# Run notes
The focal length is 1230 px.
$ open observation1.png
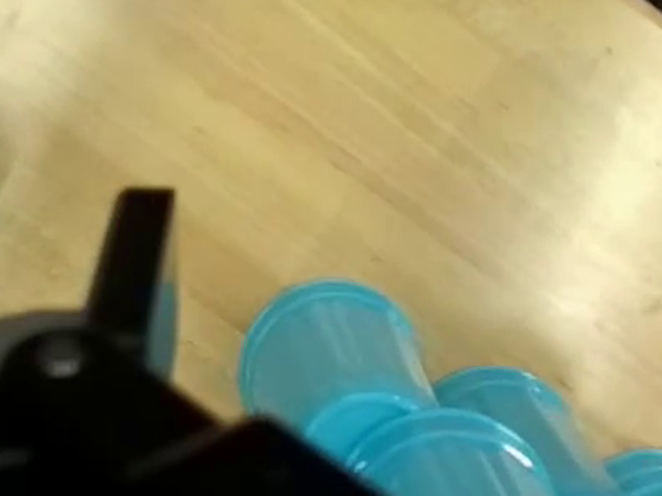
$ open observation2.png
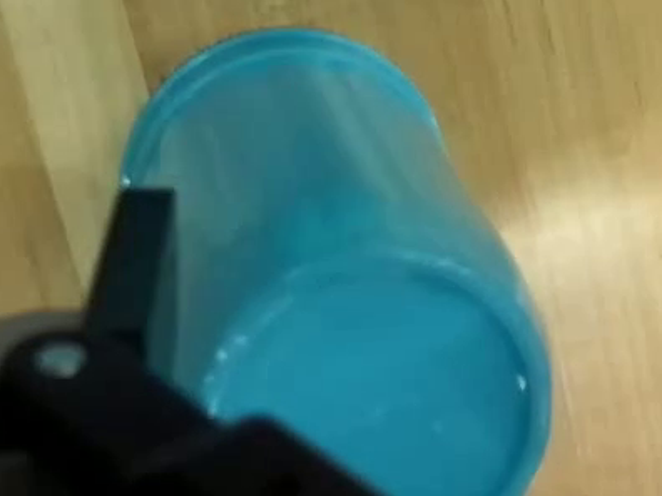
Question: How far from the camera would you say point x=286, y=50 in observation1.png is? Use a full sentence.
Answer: The distance between the lens and point x=286, y=50 in observation1.png is 50 centimetres.

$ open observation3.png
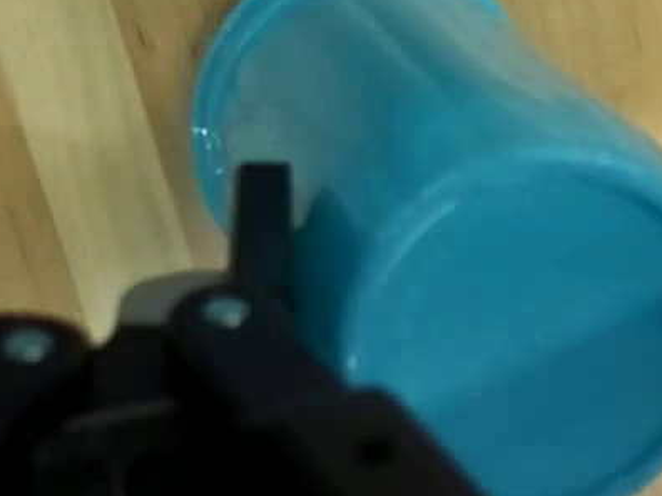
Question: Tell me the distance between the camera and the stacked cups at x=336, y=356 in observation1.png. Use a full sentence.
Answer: The z-distance from the camera to the stacked cups at x=336, y=356 in observation1.png is 43 centimetres.

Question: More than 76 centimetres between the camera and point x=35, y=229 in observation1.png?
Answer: no

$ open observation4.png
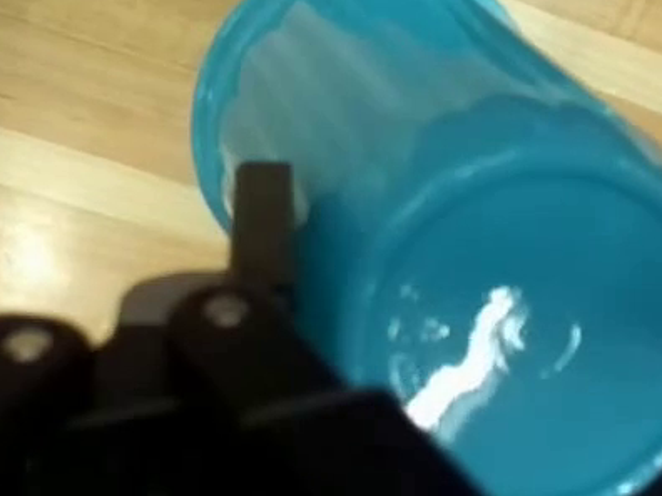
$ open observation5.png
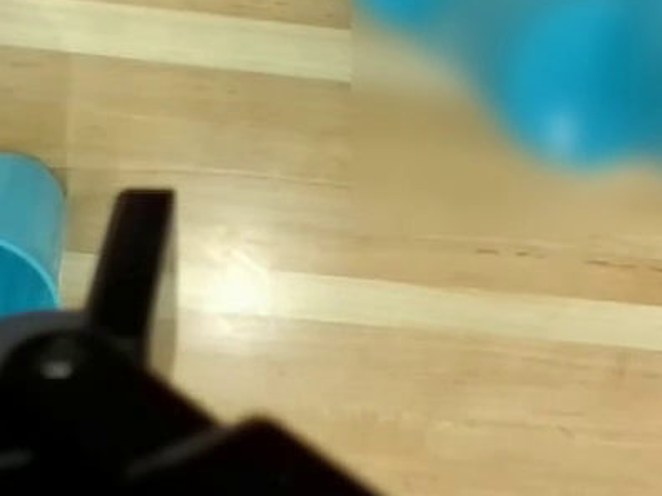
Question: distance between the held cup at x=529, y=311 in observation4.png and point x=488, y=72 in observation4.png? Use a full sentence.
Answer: The distance separating the held cup at x=529, y=311 in observation4.png and point x=488, y=72 in observation4.png is roughly 4 centimetres.

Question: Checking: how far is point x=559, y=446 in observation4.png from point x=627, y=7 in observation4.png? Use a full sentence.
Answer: Going straight from point x=559, y=446 in observation4.png to point x=627, y=7 in observation4.png covers 43 centimetres.

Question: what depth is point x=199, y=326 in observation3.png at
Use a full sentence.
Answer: Point x=199, y=326 in observation3.png has a depth from the camera of 12 centimetres.

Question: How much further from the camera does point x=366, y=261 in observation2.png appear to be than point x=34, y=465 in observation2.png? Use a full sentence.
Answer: The distance from the camera to point x=366, y=261 in observation2.png exceeds that to point x=34, y=465 in observation2.png by 6 centimetres.

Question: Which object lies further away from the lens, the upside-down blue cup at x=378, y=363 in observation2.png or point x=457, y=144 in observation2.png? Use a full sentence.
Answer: Seen from the camera, of the upside-down blue cup at x=378, y=363 in observation2.png and point x=457, y=144 in observation2.png the further one is point x=457, y=144 in observation2.png.

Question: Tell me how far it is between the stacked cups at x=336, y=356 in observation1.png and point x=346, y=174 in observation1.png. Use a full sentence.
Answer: In the real scene, the stacked cups at x=336, y=356 in observation1.png and point x=346, y=174 in observation1.png are separated by 10 centimetres, point to point.

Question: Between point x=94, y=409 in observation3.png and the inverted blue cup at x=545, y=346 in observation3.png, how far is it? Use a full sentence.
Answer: As the crow flies, the inverted blue cup at x=545, y=346 in observation3.png to point x=94, y=409 in observation3.png is 6 centimetres.

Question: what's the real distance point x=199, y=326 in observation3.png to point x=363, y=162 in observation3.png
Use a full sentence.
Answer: The actual distance between point x=199, y=326 in observation3.png and point x=363, y=162 in observation3.png is close to 4 centimetres.

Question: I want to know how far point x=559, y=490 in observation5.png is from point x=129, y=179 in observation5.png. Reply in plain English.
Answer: Straight-line distance, point x=559, y=490 in observation5.png to point x=129, y=179 in observation5.png: 30 centimetres.

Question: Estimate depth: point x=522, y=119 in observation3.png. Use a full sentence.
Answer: The range from the camera to point x=522, y=119 in observation3.png is 15 centimetres.

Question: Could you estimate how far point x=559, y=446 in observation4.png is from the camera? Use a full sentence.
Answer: The camera is separated from point x=559, y=446 in observation4.png by 16 centimetres.

